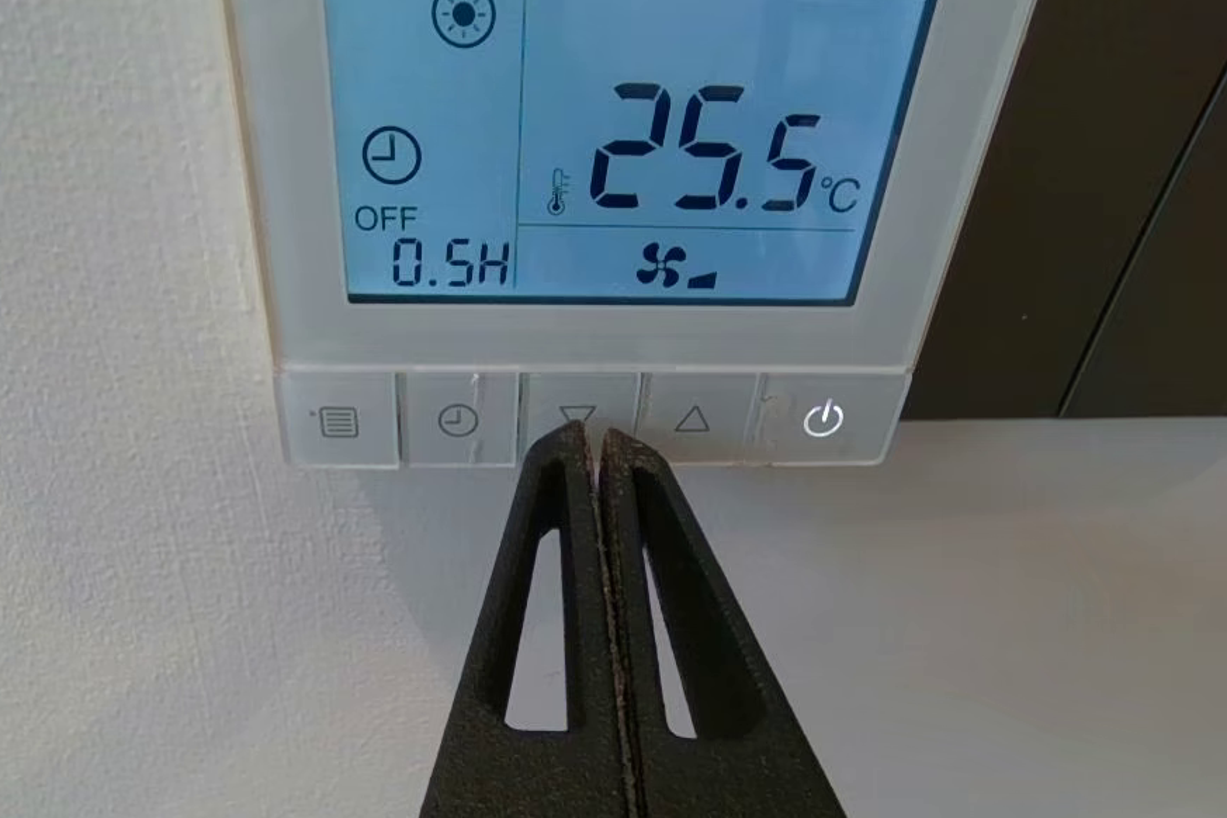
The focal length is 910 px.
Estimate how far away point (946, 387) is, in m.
0.129
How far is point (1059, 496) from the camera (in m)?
0.153
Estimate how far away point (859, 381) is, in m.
0.117
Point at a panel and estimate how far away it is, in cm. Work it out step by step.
Position in the image: (589, 336)
Endpoints: (253, 217), (963, 217)
Apparent size = 963 - 253 = 710 px
Physical size ≈ 8.1 cm
Depth = focal length * physical size / apparent size = 910 * 8.1 / 710 = 10.4 cm
